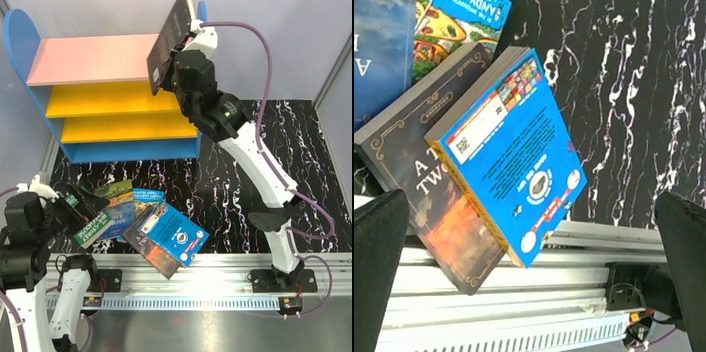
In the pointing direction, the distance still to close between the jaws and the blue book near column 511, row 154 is 17.0 cm.
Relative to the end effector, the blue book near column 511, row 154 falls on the left.
